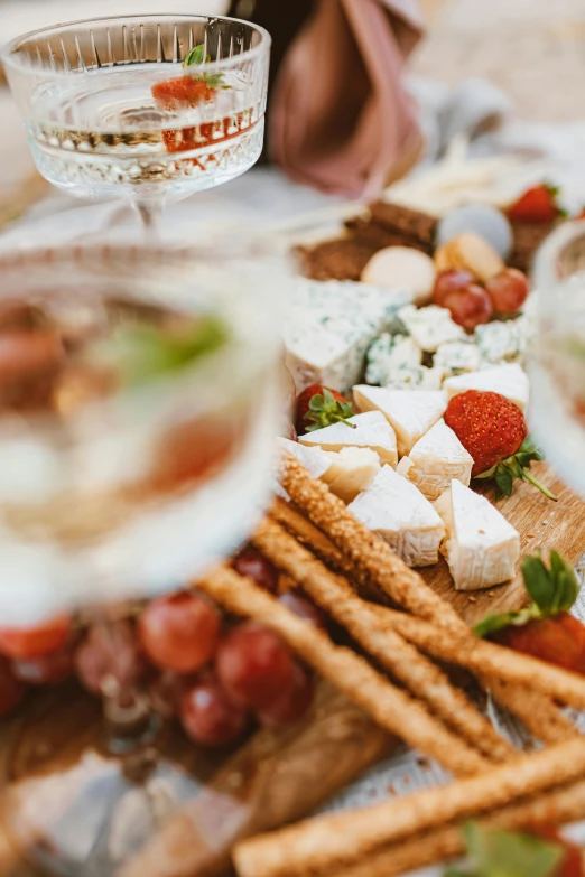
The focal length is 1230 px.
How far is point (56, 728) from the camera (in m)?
0.367
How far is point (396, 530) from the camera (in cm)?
42.8
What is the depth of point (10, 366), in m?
0.319
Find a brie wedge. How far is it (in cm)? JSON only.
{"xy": [476, 540], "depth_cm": 42.2}
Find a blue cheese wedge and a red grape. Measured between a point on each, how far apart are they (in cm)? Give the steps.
Blue cheese wedge: pixel (334, 330), depth ≈ 54.4 cm
Red grape: pixel (179, 632), depth ≈ 34.6 cm
Gap across the image ≈ 11.3 cm
Depth gap = 54.4 − 34.6 = 19.8 cm
Distance = √(gap across the image² + depth gap²) = √(11.3² + 19.8²) = 22.8 cm
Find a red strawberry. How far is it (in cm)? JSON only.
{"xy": [494, 438], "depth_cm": 47.7}
